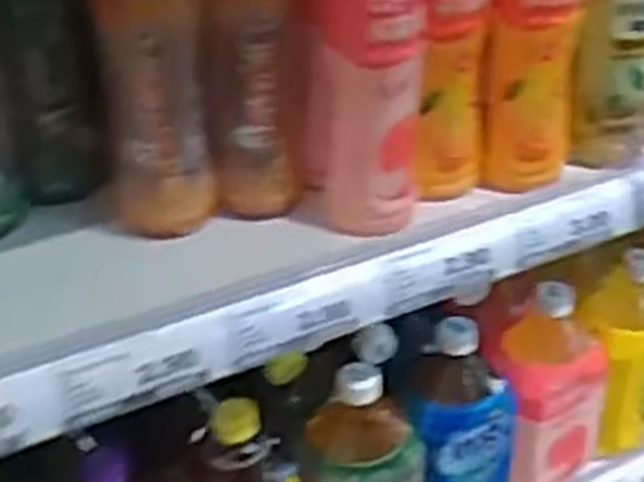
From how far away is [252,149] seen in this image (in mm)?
663

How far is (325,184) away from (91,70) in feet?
0.547

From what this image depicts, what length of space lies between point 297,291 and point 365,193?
0.082 m

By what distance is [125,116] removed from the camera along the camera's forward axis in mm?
637

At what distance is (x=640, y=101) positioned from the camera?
0.721m

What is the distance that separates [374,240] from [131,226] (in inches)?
6.61

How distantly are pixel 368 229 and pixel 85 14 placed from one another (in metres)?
0.225

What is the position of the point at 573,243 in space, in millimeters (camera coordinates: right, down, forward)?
(182, 2, 728)

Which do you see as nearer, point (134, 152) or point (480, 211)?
point (134, 152)

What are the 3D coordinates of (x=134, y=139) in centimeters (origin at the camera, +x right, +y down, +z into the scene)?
(-11.4, -6.2, 62.3)

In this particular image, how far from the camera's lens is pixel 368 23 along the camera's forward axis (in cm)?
58.0

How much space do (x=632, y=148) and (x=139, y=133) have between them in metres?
0.360

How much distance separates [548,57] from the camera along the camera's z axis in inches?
25.84

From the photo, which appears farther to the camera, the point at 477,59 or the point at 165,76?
the point at 477,59

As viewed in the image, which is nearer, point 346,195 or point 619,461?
point 346,195

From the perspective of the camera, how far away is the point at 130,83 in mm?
615

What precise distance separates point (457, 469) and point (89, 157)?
38.7cm

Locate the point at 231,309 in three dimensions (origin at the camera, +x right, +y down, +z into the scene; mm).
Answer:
(-55, 42, 623)

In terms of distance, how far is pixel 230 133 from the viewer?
0.654 metres

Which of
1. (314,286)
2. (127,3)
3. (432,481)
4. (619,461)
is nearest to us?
(127,3)

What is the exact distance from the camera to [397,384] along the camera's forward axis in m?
0.857

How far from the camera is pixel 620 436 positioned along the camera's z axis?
0.923 m

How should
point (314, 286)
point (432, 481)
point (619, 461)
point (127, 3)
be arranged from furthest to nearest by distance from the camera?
point (619, 461) > point (432, 481) > point (314, 286) > point (127, 3)
